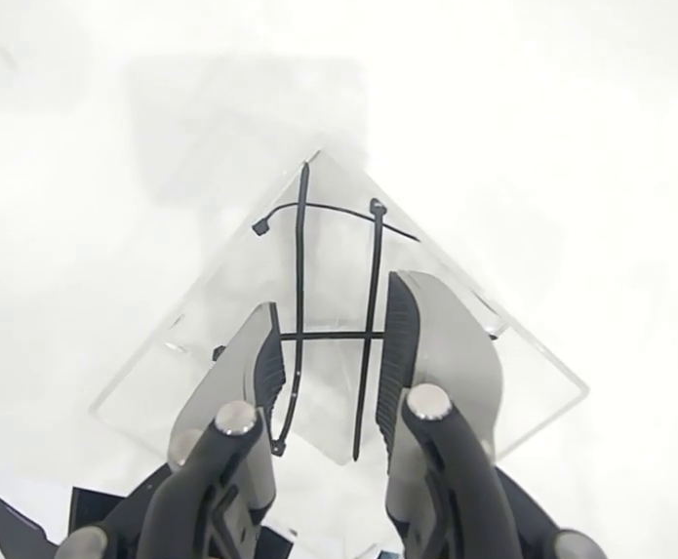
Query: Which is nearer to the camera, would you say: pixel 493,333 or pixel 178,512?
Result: Pixel 178,512.
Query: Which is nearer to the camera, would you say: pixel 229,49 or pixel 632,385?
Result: Pixel 229,49.
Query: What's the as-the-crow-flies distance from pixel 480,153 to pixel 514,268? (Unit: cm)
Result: 4.0cm.
